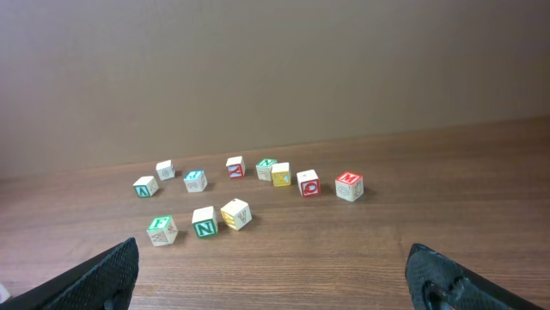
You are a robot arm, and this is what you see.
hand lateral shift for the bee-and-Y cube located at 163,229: left 15.5 cm
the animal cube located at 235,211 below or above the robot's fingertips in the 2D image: above
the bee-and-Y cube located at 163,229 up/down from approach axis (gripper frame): down 18.8 cm
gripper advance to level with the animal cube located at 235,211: 25.6 cm
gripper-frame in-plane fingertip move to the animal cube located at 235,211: left 5.4 cm and down 16.8 cm
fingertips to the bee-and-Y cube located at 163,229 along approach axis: 23.9 cm
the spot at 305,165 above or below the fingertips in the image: above
